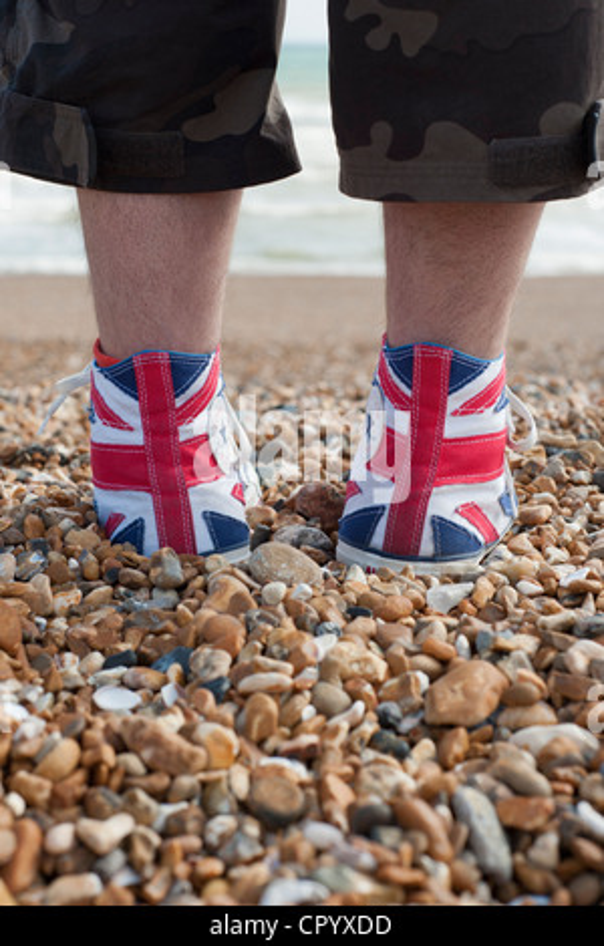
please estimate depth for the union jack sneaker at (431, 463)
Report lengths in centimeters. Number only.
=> 94.6
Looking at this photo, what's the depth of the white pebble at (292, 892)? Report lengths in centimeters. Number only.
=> 67.7
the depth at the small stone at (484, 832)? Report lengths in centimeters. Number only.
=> 70.1
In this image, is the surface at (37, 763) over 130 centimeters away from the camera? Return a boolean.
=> False
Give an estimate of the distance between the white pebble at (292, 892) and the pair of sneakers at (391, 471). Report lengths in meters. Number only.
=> 0.345
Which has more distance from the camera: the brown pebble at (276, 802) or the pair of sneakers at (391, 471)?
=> pair of sneakers
